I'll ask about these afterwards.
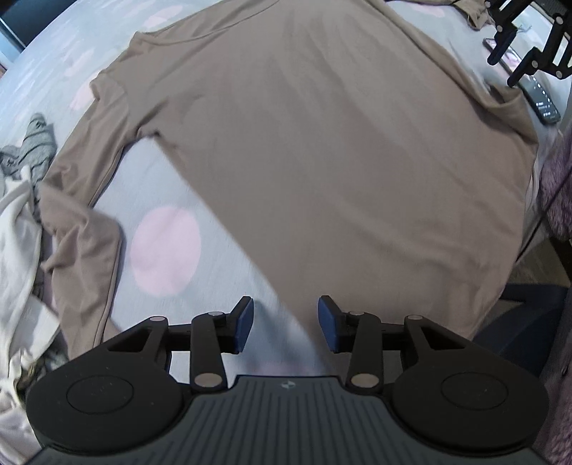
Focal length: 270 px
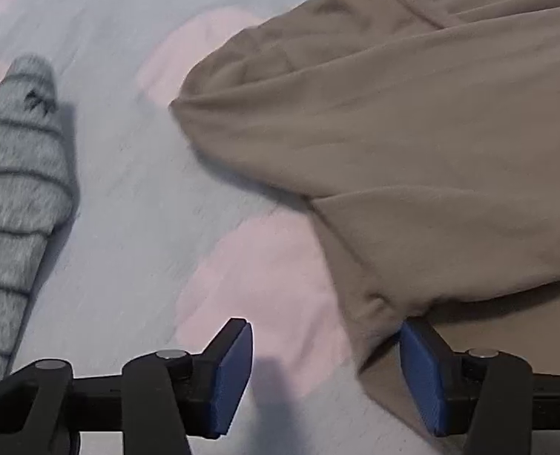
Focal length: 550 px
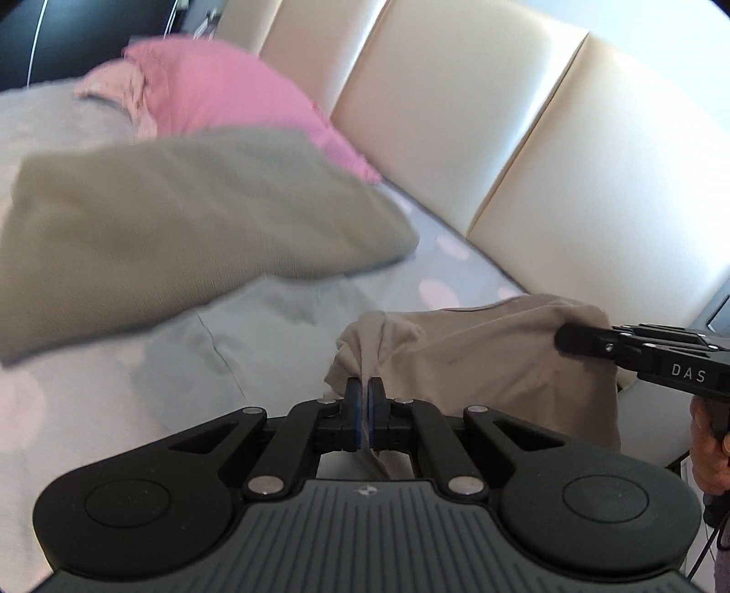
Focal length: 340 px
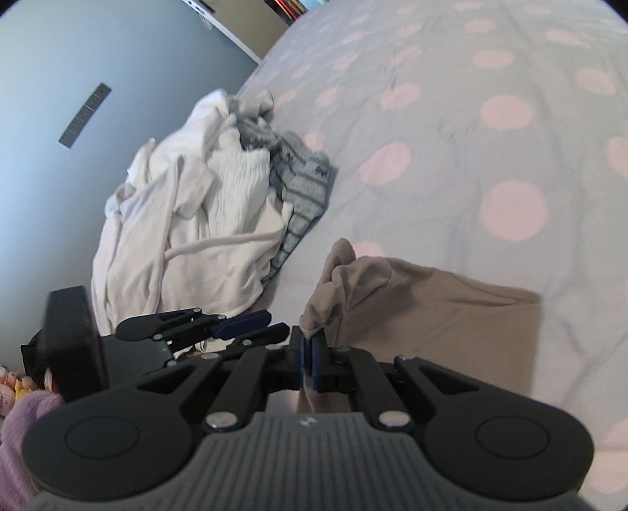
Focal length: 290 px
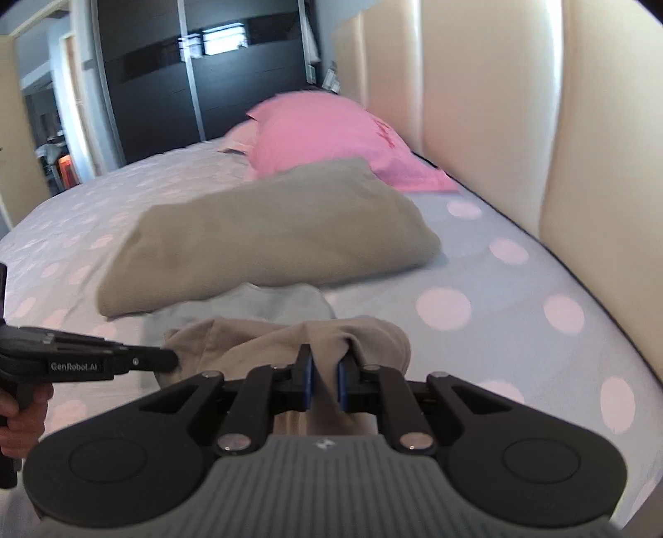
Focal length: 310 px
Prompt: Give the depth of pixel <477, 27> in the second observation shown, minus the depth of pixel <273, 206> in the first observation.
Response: 1.3 inches

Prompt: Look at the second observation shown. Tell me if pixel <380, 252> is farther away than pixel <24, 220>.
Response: No

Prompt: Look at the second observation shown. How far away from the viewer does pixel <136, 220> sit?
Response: Approximately 9.0 inches

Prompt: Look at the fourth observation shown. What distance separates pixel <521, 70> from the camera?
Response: Approximately 10.3 inches

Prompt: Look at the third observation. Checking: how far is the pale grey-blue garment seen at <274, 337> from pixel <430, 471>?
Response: Approximately 9.0 inches

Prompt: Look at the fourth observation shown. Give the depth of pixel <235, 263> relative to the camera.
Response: Approximately 14.7 inches

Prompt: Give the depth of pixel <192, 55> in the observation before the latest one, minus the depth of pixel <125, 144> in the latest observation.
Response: -33.1 inches

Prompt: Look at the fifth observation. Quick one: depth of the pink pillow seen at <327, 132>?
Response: Approximately 26.6 inches

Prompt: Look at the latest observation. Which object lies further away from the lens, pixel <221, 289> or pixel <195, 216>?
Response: Pixel <195, 216>

